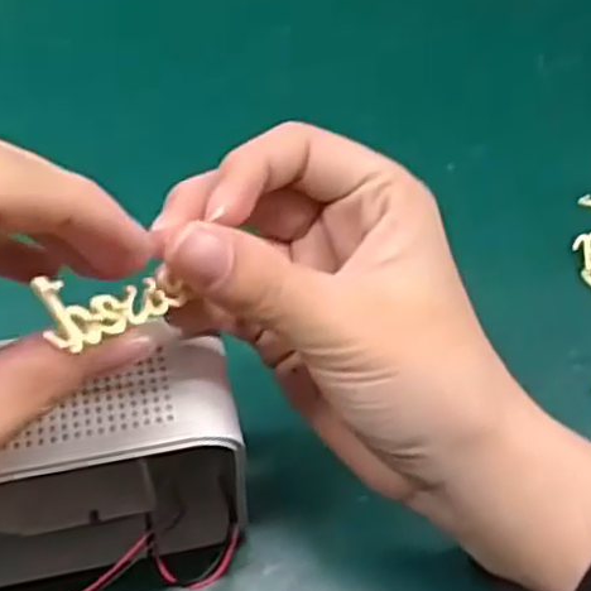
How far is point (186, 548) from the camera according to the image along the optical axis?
11.22 inches

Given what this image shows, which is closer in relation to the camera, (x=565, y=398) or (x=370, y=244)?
(x=370, y=244)

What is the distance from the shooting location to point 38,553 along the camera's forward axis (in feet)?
0.869

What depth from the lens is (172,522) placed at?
0.287 metres

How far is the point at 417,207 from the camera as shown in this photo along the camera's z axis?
9.40 inches

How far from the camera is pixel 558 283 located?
1.221ft

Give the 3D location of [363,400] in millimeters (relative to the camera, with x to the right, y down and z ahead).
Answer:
(17, 27, 218)

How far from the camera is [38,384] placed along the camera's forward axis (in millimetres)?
180

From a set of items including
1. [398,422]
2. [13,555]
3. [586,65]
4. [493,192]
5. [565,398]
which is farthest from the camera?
[586,65]

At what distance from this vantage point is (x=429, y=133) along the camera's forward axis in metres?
0.406

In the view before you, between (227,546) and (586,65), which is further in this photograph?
(586,65)

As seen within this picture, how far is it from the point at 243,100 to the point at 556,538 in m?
0.284

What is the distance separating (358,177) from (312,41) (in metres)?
0.214

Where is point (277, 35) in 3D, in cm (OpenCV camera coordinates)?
(-0.9, -13.1, 43.5)

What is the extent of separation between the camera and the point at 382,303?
22.3 cm

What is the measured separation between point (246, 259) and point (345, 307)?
0.093 feet

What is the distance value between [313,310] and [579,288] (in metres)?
0.201

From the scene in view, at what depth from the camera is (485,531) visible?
23.6cm

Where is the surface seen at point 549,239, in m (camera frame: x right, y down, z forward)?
(0.113, -0.025, 0.380)

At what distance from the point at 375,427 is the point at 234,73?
0.885 feet

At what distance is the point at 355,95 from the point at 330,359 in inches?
9.14

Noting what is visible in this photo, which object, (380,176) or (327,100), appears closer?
(380,176)

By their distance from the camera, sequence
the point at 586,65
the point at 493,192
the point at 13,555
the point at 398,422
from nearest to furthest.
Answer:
1. the point at 398,422
2. the point at 13,555
3. the point at 493,192
4. the point at 586,65
